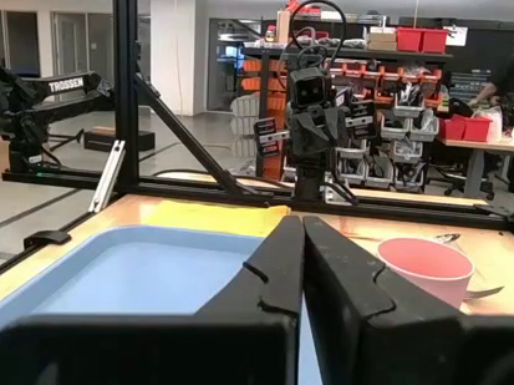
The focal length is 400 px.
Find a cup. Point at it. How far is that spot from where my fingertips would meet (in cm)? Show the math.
Where the fingertips would meet: pixel (298, 231), depth ≈ 10.9 cm
Cup: pixel (429, 264), depth ≈ 37.5 cm
Forward = object depth - fingertip depth = 37.5 - 10.9 = 26.6 cm
Right of the fingertips ≈ 14.9 cm
Down from the fingertips ≈ 7.7 cm
Straight-line distance = √(forward² + right² + down²) = √(26.6² + 14.9² + 7.7²) = 31.4 cm
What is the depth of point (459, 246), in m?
0.64
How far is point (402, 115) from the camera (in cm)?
216.9
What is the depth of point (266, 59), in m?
2.55
